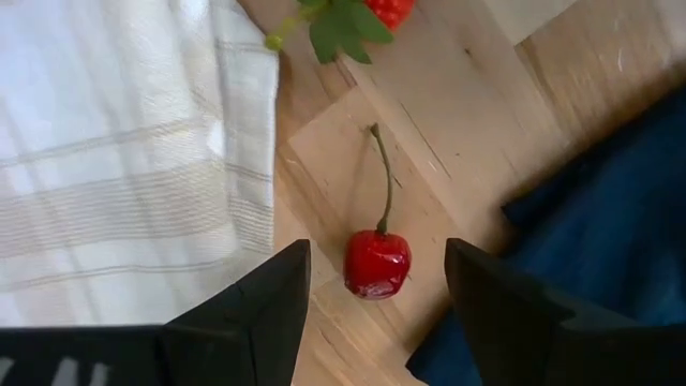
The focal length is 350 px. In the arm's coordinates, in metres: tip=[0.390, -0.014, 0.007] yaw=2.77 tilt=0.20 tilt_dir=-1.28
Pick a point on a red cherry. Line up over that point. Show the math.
Red cherry: at (375, 263)
Going straight down, the gripper lands at: (383, 252)
Error right in the image ≈ -0.002 m
Error up in the image ≈ -0.002 m
Image right, in the arm's axes = (cos(yaw), sin(yaw)) = (cos(2.77), sin(2.77)) = (-0.932, 0.363)
Image up, in the arm's axes = (-sin(yaw), cos(yaw)) = (-0.363, -0.932)
Move = error right × image right + error up × image up = -0.002 × (-0.932, 0.363) + (-0.002) × (-0.363, -0.932) = (0.003, 0.001) m
Goal = tip + move = (0.390, -0.014) + (0.003, 0.001) = (0.393, -0.013) m
Length of the move = √(0.003² + 0.001²) = 0.003 m
Lined up before the move (within 0.02 m)? 0.003 < 0.02, so yes
